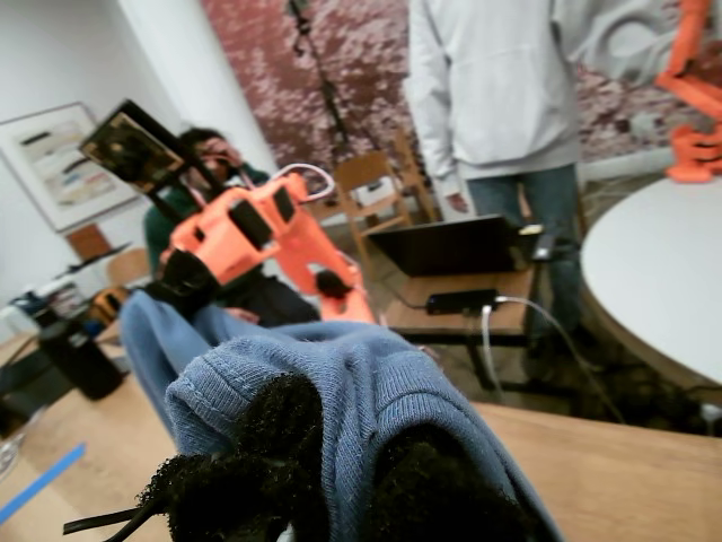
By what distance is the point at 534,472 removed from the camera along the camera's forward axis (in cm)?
41.1
